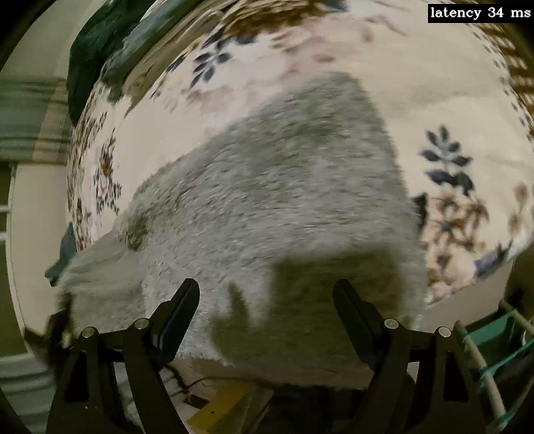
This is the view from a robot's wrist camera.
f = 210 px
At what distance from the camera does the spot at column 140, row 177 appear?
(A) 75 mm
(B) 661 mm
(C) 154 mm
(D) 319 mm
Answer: D
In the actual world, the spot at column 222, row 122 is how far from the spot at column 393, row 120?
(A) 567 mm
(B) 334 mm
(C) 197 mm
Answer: C
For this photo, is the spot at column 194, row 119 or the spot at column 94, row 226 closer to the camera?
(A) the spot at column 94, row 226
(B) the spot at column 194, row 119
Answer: B
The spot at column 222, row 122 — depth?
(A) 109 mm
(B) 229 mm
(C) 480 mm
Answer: B
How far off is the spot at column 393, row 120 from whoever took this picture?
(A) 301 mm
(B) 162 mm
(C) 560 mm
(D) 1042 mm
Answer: B
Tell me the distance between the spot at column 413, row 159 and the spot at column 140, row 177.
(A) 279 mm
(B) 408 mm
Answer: B
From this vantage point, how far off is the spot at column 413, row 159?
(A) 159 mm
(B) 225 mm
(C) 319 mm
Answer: A
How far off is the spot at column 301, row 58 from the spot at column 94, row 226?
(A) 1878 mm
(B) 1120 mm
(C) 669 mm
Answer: C
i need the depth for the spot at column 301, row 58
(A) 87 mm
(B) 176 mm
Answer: B
